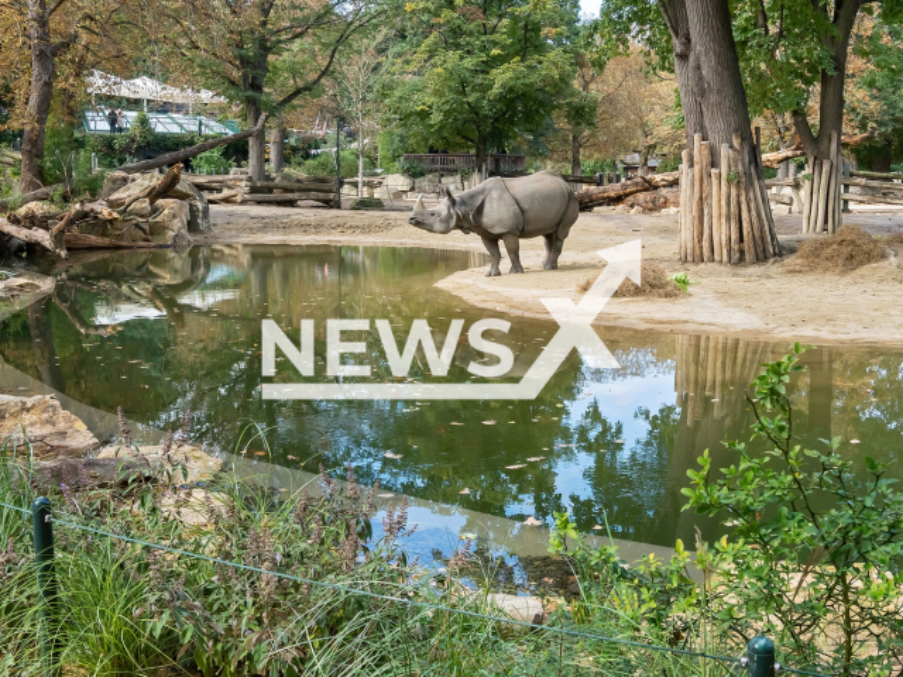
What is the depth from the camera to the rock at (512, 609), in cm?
369.9
